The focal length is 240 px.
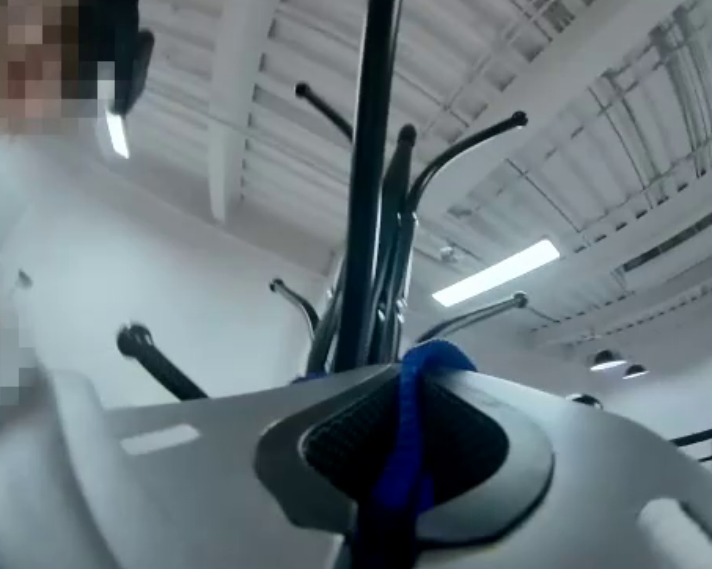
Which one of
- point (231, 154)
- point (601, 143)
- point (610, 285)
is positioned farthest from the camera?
point (610, 285)

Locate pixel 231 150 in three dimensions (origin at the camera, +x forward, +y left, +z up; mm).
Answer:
(1674, 1040, 1016)

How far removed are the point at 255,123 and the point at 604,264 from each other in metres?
3.49

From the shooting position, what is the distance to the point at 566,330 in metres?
3.17

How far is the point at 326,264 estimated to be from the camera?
2.77m

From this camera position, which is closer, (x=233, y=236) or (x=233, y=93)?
(x=233, y=93)

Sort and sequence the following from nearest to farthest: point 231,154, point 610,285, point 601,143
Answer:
point 601,143
point 231,154
point 610,285

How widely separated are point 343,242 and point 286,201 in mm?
770

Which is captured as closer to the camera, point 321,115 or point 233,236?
point 321,115

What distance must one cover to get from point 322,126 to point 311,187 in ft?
2.18

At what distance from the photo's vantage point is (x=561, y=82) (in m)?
0.58

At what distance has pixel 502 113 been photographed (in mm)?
930

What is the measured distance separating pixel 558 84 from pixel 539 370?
481.3cm

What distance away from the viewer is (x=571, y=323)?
3.10 metres

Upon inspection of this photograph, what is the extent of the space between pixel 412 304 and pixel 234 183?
96.63 inches

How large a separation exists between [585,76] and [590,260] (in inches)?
78.52

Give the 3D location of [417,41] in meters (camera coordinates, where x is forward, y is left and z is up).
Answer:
(0.871, -0.262, 1.331)

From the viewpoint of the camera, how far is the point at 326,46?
3.367 ft

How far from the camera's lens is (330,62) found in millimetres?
1108

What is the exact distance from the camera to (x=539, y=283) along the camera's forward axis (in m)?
2.26

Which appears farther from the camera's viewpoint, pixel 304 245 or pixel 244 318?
pixel 304 245

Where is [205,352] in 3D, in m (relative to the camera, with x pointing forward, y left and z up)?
(2.110, 1.400, -0.647)

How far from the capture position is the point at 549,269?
84.90 inches
